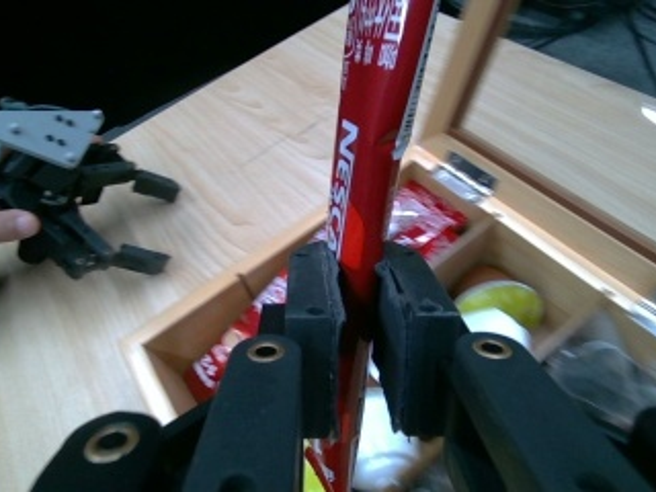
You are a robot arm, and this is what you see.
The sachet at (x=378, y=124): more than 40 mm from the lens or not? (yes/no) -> yes
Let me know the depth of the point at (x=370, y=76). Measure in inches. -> 3.1 in from the camera.
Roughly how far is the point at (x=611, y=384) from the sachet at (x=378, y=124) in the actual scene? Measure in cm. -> I get 19.2 cm.
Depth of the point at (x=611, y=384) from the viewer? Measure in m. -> About 0.205 m from the camera.
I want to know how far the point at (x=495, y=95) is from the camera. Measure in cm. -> It's 43.2 cm away.
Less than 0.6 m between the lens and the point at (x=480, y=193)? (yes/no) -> yes
